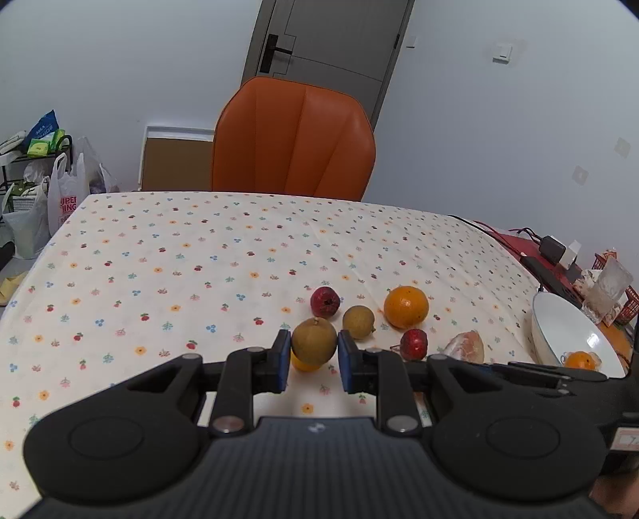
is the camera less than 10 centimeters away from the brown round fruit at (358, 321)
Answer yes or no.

No.

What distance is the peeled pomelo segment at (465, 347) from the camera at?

22.6 centimeters.

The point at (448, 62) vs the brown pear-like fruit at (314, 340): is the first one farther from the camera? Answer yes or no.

Yes.

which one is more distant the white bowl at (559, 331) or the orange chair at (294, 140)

The orange chair.

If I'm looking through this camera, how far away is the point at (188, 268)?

25.2 centimeters.

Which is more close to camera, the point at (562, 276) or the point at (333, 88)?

The point at (562, 276).

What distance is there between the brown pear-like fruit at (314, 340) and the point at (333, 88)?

182.0 centimeters.

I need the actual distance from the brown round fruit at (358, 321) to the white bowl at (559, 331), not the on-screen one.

32.3 centimeters.

